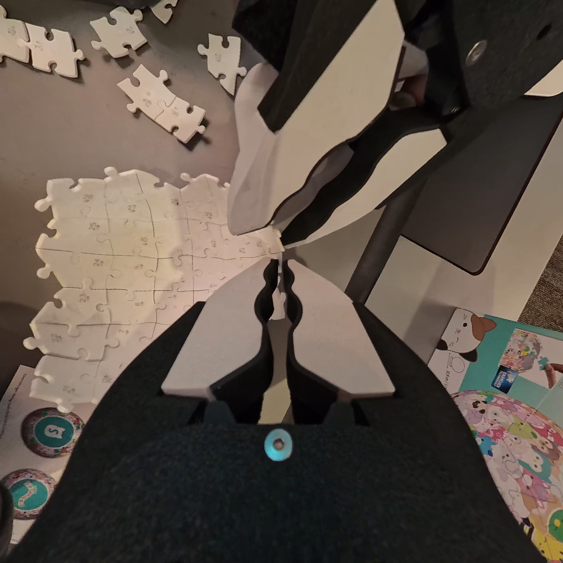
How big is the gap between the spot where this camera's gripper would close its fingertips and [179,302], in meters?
0.093

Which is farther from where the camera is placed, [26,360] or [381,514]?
[26,360]

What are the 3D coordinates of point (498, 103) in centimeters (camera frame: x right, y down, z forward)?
(8.2, -6.8, 9.0)

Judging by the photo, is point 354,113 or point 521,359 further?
point 521,359

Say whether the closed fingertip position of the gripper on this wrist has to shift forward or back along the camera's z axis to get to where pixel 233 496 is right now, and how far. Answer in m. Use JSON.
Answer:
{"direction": "back", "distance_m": 0.101}

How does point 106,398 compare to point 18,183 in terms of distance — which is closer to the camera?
point 106,398

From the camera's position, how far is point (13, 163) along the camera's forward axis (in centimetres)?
16.6

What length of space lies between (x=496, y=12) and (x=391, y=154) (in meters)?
0.042

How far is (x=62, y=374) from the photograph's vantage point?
12.1 centimetres

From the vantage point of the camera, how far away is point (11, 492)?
189mm

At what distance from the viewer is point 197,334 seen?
0.079 m

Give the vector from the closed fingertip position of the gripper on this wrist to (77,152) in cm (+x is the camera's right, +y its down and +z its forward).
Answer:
(-14.7, -8.3, 2.8)

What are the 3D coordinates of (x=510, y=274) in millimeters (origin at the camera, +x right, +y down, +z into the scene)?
(226, -7, 234)

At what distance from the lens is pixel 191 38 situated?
0.173 meters

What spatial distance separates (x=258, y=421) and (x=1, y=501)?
0.182m

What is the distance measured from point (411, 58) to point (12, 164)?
25.0 centimetres

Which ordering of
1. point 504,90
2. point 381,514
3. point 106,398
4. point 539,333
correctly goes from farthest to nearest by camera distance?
1. point 539,333
2. point 504,90
3. point 106,398
4. point 381,514

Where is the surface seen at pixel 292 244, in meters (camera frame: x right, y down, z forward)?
(0.006, -0.021, 0.135)

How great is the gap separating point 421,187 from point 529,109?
0.126 meters

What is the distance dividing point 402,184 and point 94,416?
0.475 feet

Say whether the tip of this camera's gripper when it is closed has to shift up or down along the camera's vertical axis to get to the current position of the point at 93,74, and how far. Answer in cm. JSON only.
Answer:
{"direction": "up", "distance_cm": 13.6}

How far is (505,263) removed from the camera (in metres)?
0.231

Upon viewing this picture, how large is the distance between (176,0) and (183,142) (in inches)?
3.72

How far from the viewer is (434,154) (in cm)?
10.6

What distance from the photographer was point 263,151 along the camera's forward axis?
81mm

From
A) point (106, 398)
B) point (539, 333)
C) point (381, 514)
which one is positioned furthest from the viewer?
point (539, 333)

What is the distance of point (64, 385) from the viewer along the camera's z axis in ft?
0.394
